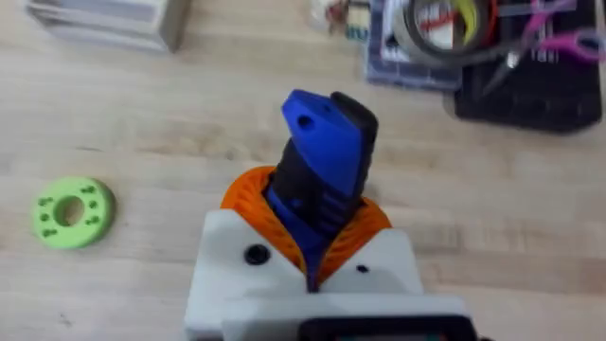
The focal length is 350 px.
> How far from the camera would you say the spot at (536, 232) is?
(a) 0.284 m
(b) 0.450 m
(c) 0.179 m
(b) 0.450 m
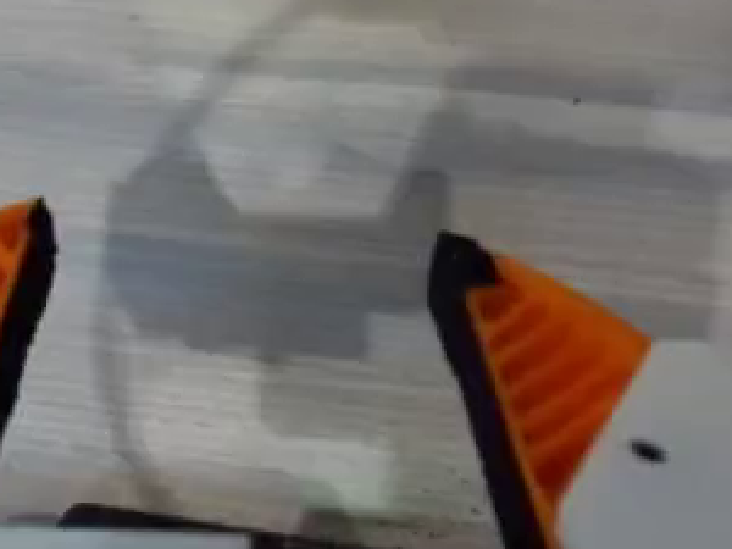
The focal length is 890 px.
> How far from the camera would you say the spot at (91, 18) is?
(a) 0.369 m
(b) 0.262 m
(b) 0.262 m
